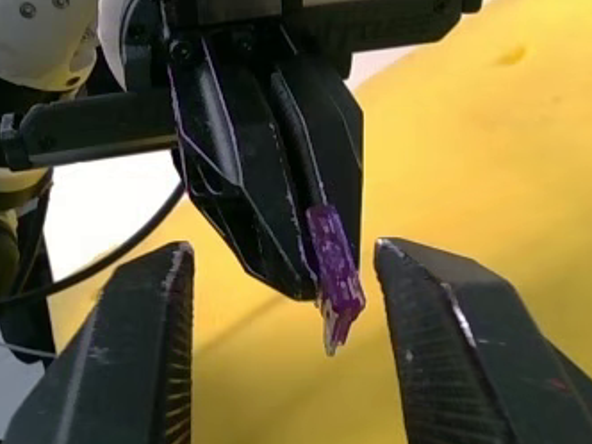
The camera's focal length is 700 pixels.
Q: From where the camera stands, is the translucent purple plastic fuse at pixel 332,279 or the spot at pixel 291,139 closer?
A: translucent purple plastic fuse at pixel 332,279
